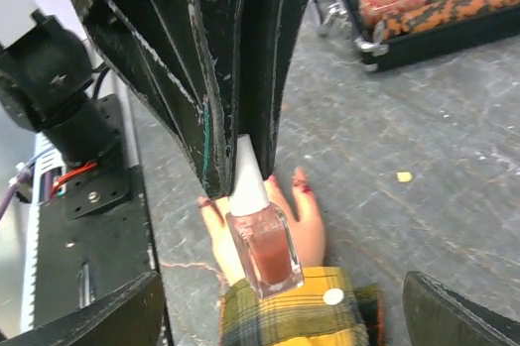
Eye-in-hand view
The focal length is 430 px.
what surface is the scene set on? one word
Stone
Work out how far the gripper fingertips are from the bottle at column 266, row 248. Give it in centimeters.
2 centimeters.
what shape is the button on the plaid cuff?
The button is round.
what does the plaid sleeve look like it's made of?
woven fabric
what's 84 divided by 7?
12
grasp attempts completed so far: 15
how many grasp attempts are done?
15 grasp attempts are done so far.
